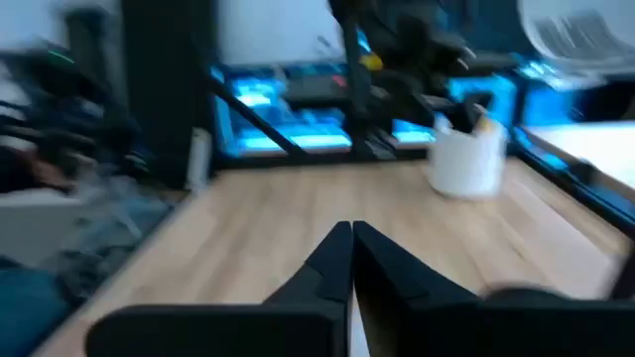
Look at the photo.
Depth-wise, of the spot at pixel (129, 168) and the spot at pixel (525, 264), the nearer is the spot at pixel (525, 264).
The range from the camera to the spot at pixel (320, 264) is 7 cm.
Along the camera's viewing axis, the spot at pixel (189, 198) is 69 cm out.
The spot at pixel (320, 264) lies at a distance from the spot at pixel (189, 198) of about 68 cm.
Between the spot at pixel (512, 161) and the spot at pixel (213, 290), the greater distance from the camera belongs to the spot at pixel (512, 161).
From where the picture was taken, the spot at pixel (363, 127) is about 77 cm away.
